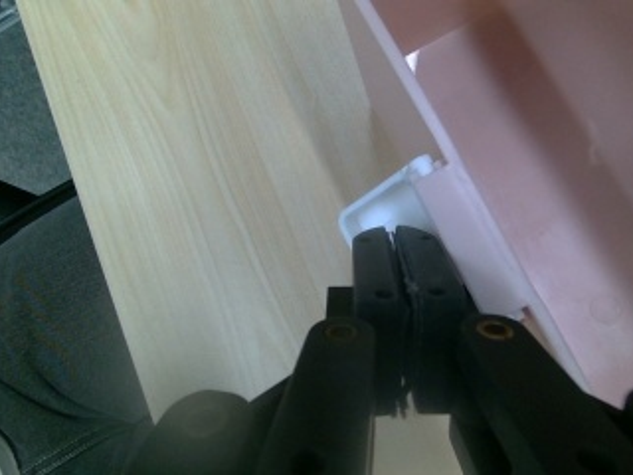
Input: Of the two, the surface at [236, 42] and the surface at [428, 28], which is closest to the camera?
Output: The surface at [428, 28] is nearer the lens.
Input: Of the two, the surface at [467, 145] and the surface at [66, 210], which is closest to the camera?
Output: The surface at [467, 145] is nearer the lens.
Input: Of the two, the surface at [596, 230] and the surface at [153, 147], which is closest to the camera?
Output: The surface at [596, 230] is nearer the lens.
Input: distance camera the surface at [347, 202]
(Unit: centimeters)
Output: It's roughly 22 centimetres from the lens.
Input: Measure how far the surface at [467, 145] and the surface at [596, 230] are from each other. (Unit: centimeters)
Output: That's roughly 7 centimetres.
